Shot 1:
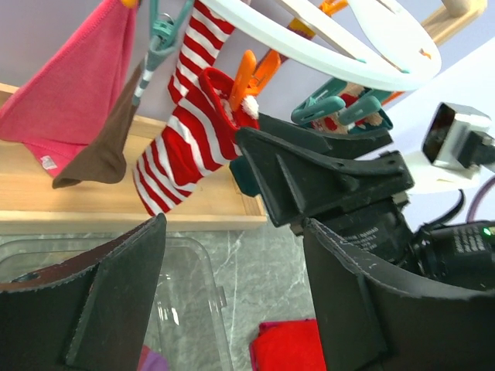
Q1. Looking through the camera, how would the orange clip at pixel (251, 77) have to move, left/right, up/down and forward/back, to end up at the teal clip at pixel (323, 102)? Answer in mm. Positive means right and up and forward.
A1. +60, -13, +21

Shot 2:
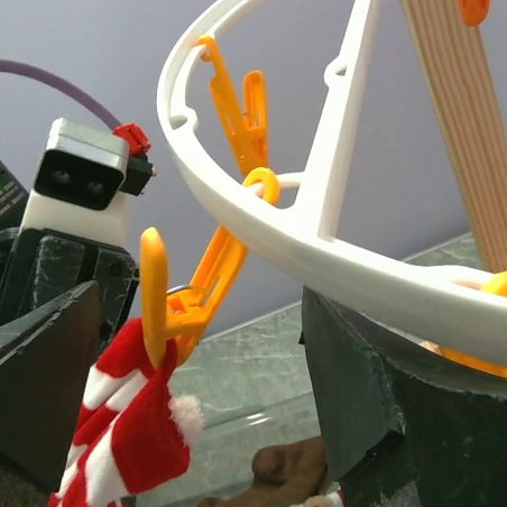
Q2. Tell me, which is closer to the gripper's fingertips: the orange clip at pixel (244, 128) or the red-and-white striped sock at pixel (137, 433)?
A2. red-and-white striped sock

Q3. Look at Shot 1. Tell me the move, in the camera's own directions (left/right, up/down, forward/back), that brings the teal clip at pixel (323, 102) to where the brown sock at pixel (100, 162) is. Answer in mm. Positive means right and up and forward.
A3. -228, -43, +88

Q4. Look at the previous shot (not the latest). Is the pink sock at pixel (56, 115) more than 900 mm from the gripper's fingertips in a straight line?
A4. no

